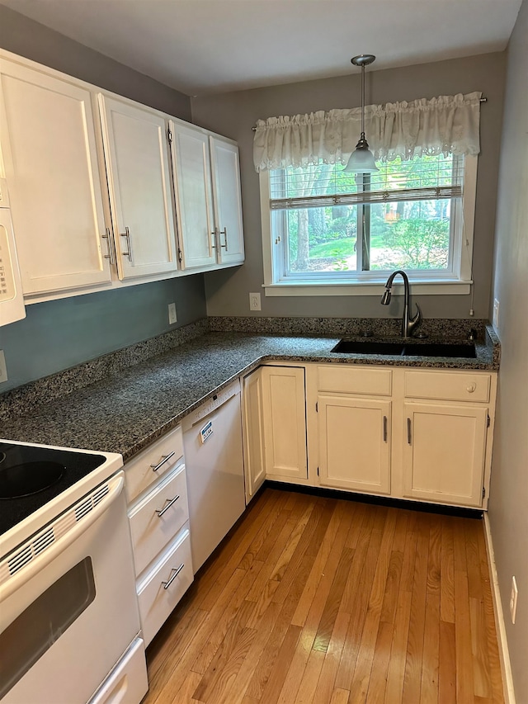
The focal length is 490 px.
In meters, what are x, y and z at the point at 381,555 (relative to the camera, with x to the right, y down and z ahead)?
(0.56, 0.97, 2.33)

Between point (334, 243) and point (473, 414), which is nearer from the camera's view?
point (473, 414)

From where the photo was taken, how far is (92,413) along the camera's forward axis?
1891 millimetres

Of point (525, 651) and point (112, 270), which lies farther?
point (112, 270)

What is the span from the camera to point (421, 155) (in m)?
2.74

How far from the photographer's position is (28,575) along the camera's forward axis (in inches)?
43.7

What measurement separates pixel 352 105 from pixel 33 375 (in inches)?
88.5

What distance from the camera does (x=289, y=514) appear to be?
8.88 feet

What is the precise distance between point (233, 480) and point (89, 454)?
3.44 ft

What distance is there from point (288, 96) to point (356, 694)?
2.97m

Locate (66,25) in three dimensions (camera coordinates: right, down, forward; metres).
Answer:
(-0.81, -1.33, 2.00)

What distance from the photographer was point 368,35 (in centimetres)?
222

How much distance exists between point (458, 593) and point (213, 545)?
1.08 meters

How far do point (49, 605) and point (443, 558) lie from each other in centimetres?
177

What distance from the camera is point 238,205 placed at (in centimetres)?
308

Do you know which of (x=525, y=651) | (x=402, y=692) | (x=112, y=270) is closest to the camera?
(x=525, y=651)

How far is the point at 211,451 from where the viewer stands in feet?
7.16

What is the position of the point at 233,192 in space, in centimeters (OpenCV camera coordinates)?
(-19, -98, 302)

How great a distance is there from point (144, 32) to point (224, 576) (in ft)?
7.92

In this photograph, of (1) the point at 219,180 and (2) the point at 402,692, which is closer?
(2) the point at 402,692

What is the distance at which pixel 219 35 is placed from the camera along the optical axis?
7.02 ft

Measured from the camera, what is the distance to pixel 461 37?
2.30 m

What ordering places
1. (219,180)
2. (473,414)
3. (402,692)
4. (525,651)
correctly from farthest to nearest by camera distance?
(219,180), (473,414), (402,692), (525,651)
